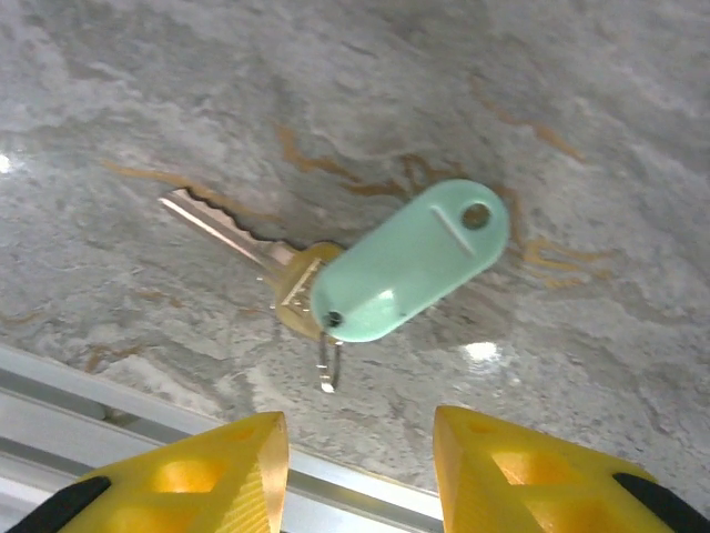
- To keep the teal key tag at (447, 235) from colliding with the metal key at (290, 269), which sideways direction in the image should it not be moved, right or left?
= left
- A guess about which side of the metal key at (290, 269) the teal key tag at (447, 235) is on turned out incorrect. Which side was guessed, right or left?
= left
